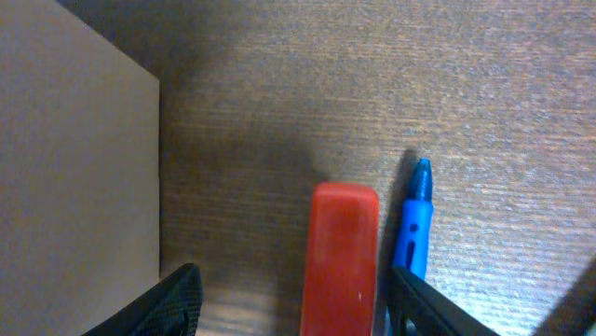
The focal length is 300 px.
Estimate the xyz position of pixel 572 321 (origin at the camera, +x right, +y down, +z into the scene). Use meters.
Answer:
(0.102, 0.057, 0.110)

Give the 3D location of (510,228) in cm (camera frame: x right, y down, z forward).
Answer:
(8.4, 2.4, 11.7)

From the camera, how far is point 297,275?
12.3cm

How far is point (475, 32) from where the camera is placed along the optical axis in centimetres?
12.9

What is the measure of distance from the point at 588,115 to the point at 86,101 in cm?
18.3

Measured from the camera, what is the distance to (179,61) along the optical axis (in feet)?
0.46

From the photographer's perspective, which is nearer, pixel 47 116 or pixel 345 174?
pixel 47 116

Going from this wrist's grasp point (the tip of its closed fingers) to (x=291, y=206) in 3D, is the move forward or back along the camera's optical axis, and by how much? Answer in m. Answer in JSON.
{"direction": "forward", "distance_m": 0.032}

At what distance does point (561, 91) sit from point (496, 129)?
30 millimetres

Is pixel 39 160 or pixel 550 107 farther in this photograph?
pixel 550 107

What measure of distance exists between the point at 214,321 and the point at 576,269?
142mm

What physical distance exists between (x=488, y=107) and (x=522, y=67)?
0.02 meters

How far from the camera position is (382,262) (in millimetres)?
120

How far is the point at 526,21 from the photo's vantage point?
0.13m

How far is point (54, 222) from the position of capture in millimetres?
80

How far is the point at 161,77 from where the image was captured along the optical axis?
14.1 cm

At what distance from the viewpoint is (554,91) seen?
12.2cm

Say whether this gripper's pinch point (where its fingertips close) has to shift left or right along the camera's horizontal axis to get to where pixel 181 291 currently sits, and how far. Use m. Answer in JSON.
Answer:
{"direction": "left", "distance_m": 0.029}

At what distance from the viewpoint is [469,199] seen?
12.0cm

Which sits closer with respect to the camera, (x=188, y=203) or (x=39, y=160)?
(x=39, y=160)

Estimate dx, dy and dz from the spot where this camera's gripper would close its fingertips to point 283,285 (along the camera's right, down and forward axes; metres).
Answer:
(-0.005, 0.013, 0.028)

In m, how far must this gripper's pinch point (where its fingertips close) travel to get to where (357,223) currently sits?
0.03

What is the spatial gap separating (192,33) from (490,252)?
0.16m

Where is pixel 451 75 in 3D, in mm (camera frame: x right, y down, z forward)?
(66, -39, 127)
